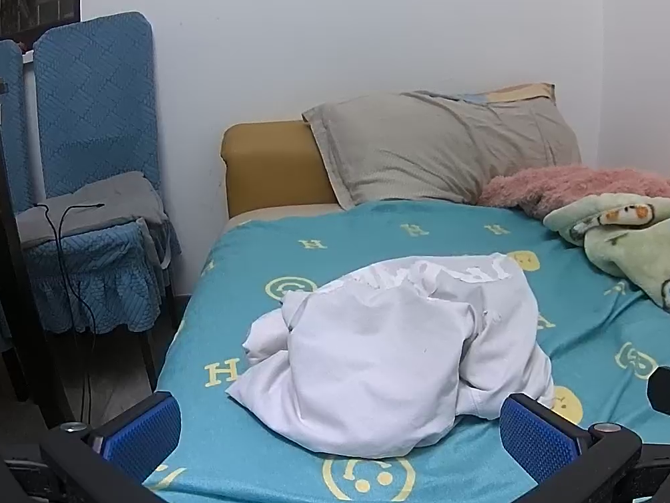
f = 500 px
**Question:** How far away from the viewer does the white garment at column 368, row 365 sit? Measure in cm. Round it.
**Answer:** 44 centimeters

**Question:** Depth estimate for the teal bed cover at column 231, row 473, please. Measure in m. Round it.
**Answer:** 0.39 meters

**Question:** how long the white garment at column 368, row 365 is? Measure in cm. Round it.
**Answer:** 31 centimeters

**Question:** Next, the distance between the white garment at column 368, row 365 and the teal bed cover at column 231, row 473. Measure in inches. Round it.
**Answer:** 6 inches

